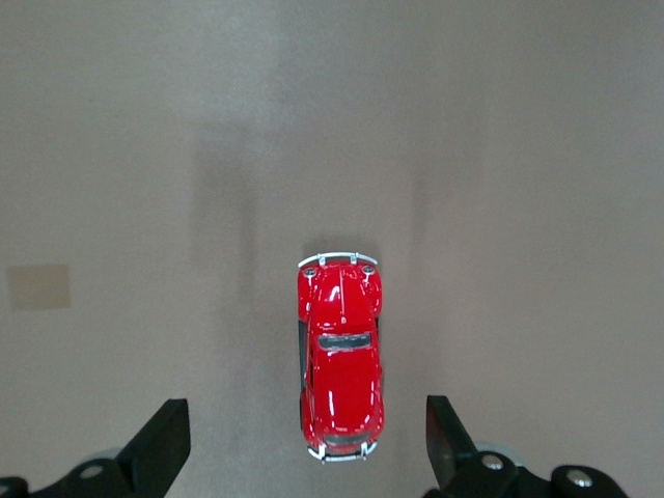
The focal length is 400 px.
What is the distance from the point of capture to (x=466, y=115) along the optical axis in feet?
0.76

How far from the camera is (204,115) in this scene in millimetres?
216

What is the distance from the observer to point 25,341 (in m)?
0.21

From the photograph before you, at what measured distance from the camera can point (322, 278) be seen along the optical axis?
0.21m

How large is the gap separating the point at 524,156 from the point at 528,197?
2.5 centimetres

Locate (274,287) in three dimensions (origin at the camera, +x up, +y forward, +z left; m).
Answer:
(-0.019, 0.226, 0.034)

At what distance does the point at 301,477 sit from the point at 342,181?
0.17m

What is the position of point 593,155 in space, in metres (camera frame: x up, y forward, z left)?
(0.060, 0.244, -0.158)

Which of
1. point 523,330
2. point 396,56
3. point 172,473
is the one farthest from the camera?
point 523,330

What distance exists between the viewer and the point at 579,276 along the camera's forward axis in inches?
9.78

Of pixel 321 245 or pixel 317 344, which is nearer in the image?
pixel 317 344

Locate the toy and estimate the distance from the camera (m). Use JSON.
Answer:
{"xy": [341, 354], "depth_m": 0.199}

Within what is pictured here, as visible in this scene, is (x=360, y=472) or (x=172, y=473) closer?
(x=172, y=473)

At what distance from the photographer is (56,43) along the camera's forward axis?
205 mm

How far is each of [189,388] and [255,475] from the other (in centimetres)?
6.5

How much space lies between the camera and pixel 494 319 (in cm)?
24.3

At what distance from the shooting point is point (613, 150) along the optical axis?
245mm

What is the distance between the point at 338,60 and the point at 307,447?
8.63 inches
